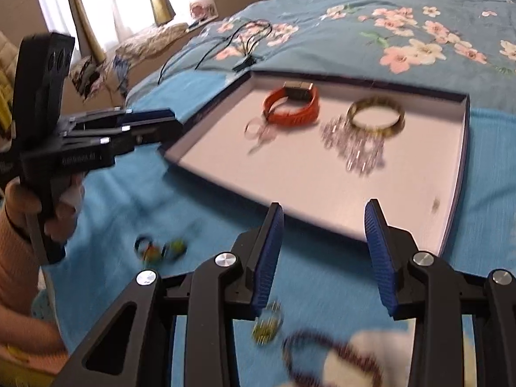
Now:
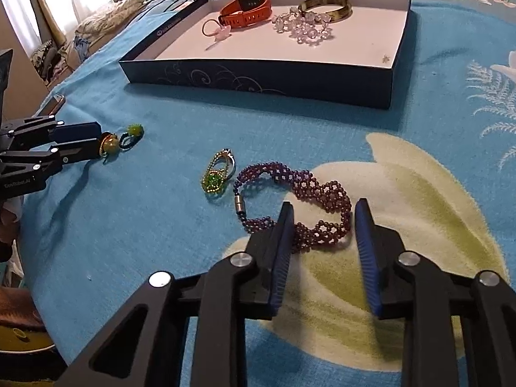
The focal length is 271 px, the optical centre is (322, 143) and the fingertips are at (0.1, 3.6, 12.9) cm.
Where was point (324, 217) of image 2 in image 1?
[358, 379]
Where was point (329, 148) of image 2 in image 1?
[370, 314]
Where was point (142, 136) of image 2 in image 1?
[184, 253]
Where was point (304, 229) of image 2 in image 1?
out of view
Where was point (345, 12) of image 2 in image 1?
[398, 127]
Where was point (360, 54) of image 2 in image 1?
[412, 196]
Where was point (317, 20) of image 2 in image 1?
[367, 137]
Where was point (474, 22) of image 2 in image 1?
out of view
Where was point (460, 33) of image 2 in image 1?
[512, 159]
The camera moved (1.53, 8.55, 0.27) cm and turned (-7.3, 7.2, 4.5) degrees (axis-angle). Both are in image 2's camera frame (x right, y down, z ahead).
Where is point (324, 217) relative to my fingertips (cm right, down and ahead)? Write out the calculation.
Match in image 1: (358, 379)
Lens distortion: too large to triangulate
Depth by eye ≈ 13.1 cm
Right of the camera = (x - centre x) × depth / focal length = (324 - 322) × 13.1 / 271 = 0.1 cm
Down from the camera = (y - centre y) × depth / focal length = (217 - 143) × 13.1 / 271 = 3.6 cm
Offset = (right, down, depth) - fingertips = (0.1, 3.6, 13.1) - (0.1, 3.6, 12.9) = (0.0, 0.0, 0.2) cm
Would closing now pinch that exact spot? yes
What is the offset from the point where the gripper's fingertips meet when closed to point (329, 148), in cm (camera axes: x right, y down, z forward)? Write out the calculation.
Match in image 1: (370, 314)
Lens distortion: too large to triangulate
Depth by eye ≈ 15.9 cm
Right of the camera = (x - centre x) × depth / focal length = (329 - 322) × 15.9 / 271 = 0.4 cm
Down from the camera = (y - centre y) × depth / focal length = (148 - 143) × 15.9 / 271 = 0.3 cm
Offset = (right, down, depth) - fingertips = (0.4, 0.3, 15.9) - (0.1, 3.6, 12.9) = (0.3, -3.3, 3.0) cm
Would closing now pinch that exact spot? no
